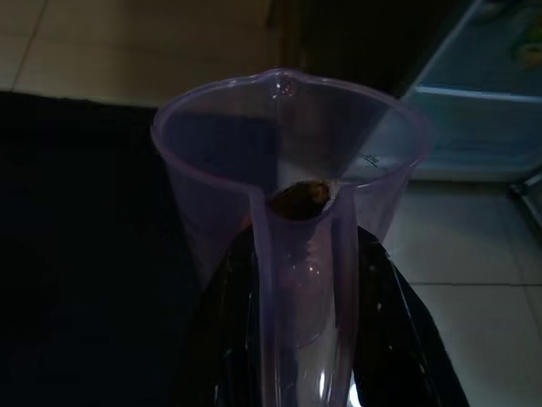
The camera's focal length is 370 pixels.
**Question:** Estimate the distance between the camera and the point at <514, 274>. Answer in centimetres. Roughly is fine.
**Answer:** 84 cm.

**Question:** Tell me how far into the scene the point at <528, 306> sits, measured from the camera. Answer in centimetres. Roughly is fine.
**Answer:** 81 cm.

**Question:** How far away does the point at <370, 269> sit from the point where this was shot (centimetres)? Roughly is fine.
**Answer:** 8 cm.

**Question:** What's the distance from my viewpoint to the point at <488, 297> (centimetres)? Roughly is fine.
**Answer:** 80 cm.

